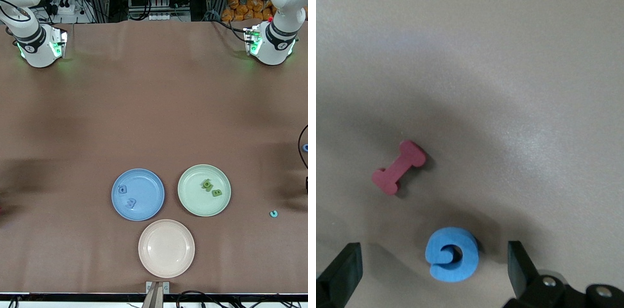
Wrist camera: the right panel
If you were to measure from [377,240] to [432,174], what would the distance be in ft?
0.177

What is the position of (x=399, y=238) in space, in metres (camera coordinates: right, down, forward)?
(-0.043, 0.052, 0.150)

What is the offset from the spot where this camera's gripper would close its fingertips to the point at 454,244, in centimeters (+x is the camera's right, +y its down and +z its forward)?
(1.4, -0.8, -1.8)

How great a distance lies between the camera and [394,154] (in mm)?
143

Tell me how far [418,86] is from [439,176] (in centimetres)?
5.4

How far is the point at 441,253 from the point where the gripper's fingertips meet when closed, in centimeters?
1.8

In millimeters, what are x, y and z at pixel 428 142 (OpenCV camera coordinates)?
(-24, -7, 144)

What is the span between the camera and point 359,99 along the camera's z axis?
138 millimetres

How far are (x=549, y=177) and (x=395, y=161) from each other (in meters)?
0.090

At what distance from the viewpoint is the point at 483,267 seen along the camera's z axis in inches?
6.11

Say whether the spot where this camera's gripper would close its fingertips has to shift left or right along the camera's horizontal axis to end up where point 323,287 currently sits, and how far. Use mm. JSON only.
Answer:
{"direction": "left", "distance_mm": 42}

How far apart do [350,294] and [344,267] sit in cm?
1.9

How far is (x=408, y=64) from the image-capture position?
0.137 meters

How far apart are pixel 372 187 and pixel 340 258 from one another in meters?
0.041

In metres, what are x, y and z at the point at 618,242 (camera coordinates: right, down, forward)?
(0.090, 0.054, 0.157)

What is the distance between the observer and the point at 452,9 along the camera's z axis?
135 millimetres

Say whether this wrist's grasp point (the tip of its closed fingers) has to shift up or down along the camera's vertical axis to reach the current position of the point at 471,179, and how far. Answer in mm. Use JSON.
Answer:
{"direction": "up", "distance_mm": 45}

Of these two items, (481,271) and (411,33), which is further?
(481,271)

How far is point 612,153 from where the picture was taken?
14.9cm

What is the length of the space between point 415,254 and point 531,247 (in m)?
0.071

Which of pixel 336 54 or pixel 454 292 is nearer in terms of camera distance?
pixel 336 54

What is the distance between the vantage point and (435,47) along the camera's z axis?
0.137 m

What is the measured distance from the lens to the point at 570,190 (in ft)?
0.496

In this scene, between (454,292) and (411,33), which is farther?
(454,292)

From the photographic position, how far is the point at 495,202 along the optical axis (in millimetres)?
150
